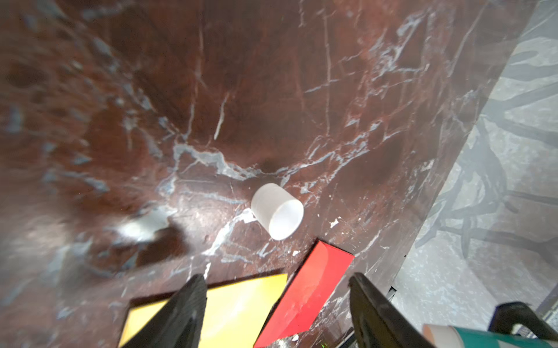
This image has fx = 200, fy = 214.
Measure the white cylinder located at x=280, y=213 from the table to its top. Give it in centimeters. Its top is 2.4 centimeters up.
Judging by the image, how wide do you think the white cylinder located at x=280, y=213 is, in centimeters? 3.0 centimeters or so.
